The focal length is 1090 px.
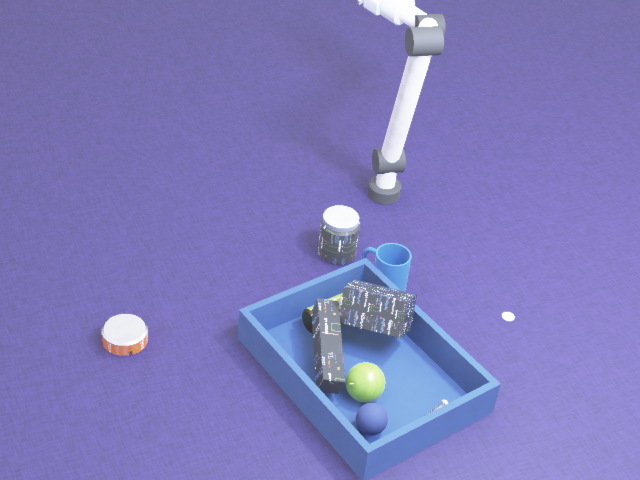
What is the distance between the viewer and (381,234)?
7.781 feet

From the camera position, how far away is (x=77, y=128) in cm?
258.9

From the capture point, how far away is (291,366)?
1.941m

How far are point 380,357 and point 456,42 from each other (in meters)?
1.287

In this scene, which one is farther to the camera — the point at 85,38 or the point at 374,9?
the point at 85,38

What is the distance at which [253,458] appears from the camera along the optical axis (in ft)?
6.132

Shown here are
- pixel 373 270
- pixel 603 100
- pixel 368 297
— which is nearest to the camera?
pixel 368 297

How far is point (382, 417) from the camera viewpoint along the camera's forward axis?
1897 millimetres

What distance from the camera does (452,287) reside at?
7.400 feet

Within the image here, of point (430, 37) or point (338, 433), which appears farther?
point (430, 37)

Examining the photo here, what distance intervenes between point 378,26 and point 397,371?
1.353 meters

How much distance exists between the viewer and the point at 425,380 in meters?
2.040

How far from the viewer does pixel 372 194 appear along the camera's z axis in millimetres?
2449

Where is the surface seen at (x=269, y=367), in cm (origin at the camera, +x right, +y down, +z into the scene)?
(-9.3, 23.5, 201.4)

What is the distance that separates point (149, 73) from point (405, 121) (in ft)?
2.719

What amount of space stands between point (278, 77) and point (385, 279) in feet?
2.927

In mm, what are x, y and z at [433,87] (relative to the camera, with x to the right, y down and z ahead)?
(298, -401, 2867)

